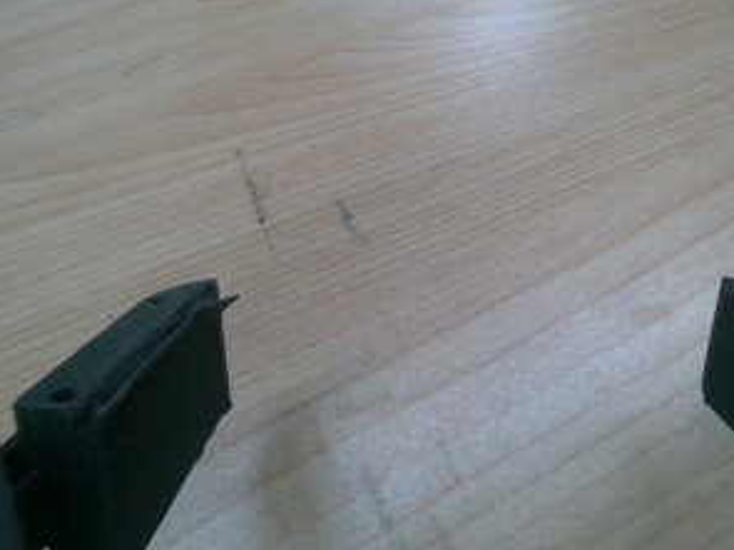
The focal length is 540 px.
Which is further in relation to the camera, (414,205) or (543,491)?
(414,205)

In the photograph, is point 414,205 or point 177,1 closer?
point 414,205

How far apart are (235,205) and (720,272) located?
126mm

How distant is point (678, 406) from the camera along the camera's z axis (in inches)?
4.37

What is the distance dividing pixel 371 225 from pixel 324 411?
50mm

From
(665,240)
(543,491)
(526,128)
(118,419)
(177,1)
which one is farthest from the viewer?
(177,1)

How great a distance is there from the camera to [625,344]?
0.119m

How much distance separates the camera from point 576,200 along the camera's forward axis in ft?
0.460

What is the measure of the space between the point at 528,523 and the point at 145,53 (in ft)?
0.607

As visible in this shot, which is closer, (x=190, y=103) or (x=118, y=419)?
(x=118, y=419)

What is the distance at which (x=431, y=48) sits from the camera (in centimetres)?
17.6

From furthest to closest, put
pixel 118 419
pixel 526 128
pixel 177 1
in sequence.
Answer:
pixel 177 1
pixel 526 128
pixel 118 419

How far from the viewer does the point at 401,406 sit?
0.387 ft

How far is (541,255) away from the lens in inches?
5.24

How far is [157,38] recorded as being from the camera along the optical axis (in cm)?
19.3

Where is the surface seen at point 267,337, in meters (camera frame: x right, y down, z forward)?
(-0.023, 0.015, 0.130)

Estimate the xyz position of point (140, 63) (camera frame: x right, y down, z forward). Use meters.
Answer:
(-0.076, -0.071, 0.186)

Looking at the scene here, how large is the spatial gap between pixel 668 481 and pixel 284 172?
4.76 inches

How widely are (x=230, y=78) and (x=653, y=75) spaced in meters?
0.134

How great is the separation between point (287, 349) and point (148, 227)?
2.19 inches

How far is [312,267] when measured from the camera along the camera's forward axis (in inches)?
5.46

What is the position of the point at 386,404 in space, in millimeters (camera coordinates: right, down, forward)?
(5, 28, 119)

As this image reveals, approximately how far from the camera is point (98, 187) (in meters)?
0.160
